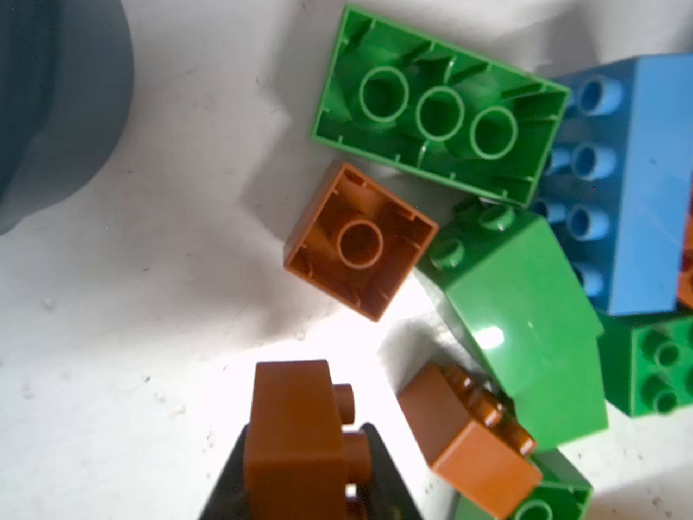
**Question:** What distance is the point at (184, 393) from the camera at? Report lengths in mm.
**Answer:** about 129 mm

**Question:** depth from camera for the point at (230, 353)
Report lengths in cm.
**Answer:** about 12.8 cm

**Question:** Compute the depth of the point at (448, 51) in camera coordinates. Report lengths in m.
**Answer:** about 0.096 m

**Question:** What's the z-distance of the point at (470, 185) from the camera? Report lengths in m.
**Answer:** about 0.108 m

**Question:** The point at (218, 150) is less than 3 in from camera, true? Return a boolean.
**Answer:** false

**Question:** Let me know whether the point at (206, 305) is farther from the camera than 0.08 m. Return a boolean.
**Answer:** true

